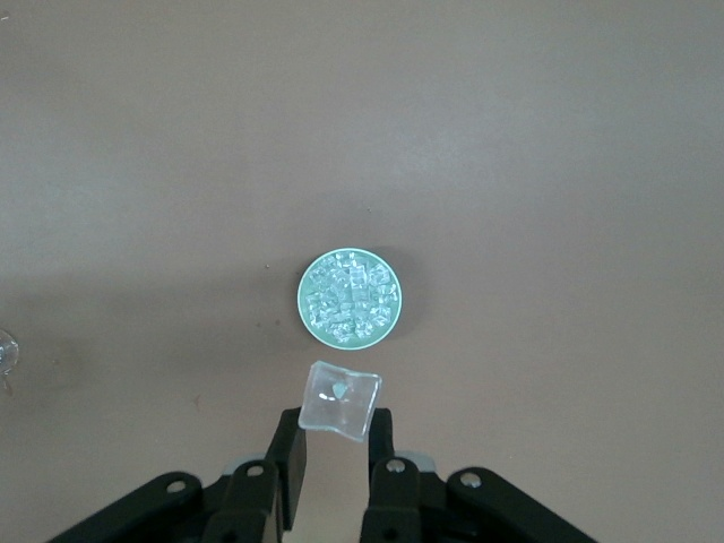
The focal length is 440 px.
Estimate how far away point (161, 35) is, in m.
0.56
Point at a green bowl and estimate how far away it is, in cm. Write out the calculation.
Position in the image: (322, 294)
Endpoints: (298, 299), (402, 299)
Span in pixels = 402 - 298 = 104 px
Real span ≈ 13.6 cm
Distance = focal length × real span / span in pixels = 440 × 13.6 / 104 = 57.5 cm
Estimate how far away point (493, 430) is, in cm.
65.1
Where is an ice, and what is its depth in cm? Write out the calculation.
Position in the image: (341, 396)
Endpoints: (332, 431), (347, 370)
Span in pixels = √((347 - 332)² + (431 - 370)²) = 63 px
Real span ≈ 2.3 cm
Distance = focal length × real span / span in pixels = 440 × 2.3 / 63 = 16.1 cm
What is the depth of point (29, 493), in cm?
67.5
